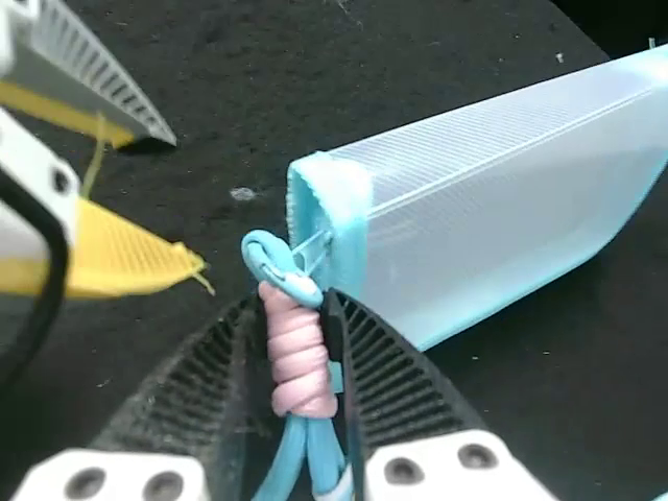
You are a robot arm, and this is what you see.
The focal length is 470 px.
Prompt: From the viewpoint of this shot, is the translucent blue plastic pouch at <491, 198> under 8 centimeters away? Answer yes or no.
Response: No

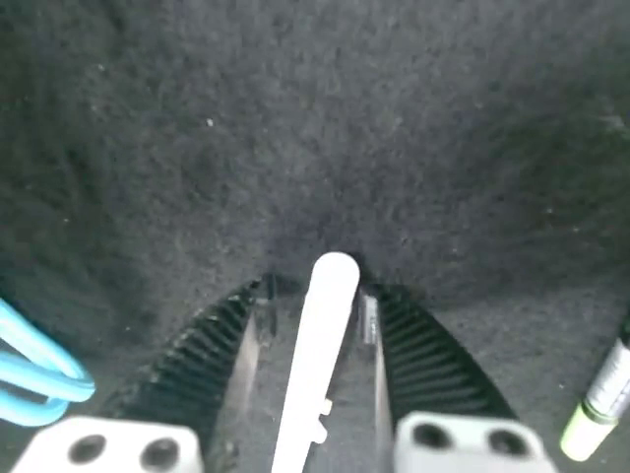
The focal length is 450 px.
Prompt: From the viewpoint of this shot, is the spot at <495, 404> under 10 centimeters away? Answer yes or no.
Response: Yes

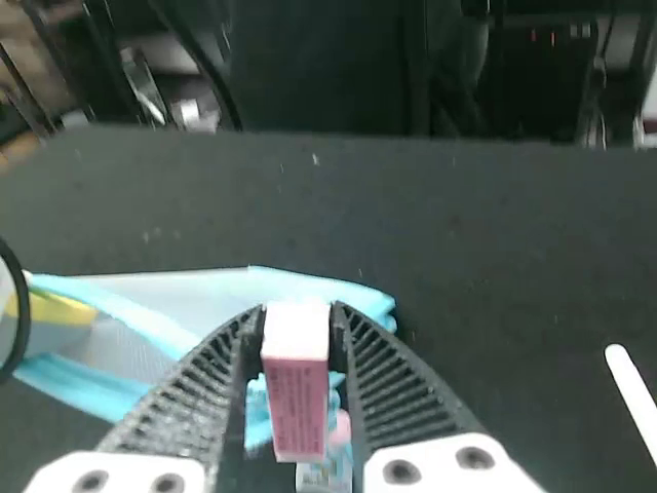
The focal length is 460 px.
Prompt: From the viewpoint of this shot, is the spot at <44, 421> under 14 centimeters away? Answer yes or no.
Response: No

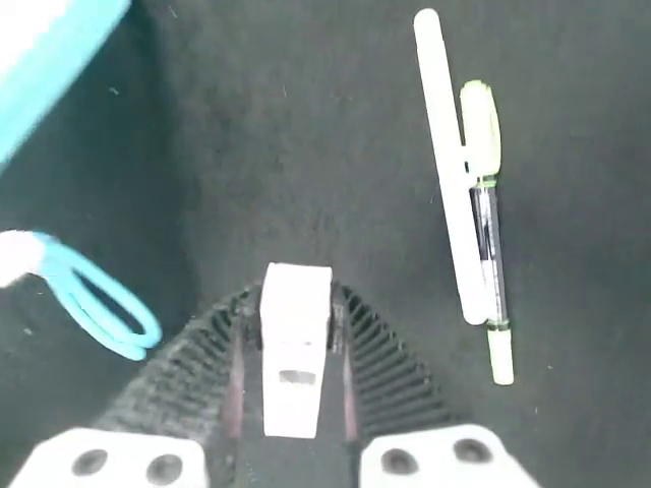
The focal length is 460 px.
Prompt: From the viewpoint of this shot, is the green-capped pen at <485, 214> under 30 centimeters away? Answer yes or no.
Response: Yes

